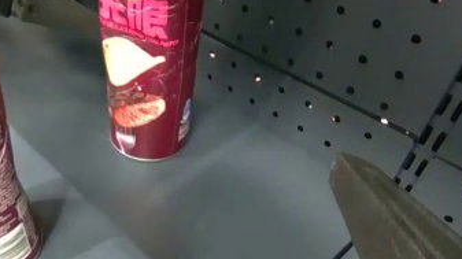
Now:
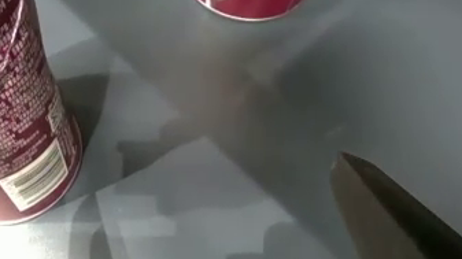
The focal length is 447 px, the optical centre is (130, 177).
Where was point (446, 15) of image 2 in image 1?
[277, 159]
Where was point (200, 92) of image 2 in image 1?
[121, 207]
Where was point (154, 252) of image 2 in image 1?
out of view
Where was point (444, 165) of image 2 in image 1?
[272, 245]
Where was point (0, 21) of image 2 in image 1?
out of view
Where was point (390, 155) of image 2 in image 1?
[238, 240]
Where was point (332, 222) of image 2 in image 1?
out of view
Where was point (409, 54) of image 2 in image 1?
[253, 181]
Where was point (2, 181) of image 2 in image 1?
out of view
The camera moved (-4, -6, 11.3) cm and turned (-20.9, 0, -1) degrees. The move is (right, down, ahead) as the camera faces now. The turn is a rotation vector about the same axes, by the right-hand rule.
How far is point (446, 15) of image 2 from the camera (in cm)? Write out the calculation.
In image 1: (277, 159)
Lens distortion: too large to triangulate
Depth by eye ≈ 23.0 cm
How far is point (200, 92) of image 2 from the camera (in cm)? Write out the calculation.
In image 1: (121, 207)
Lens distortion: small
With the camera's turn undone = (121, 207) rotated by (20.9, 0, 1) degrees = (122, 40)
Shift in x = 122 - 200 = -78 px
Pixels from centre = 122 - 130 = -8 px
Depth = (focal length × move right - pixels from centre × move ahead) / shift = (447 × (-4) - (-8) × 11.3) / (-78) = (-1788 - (-90.4)) / (-78) = -1697.6 / (-78) = 21.8 cm
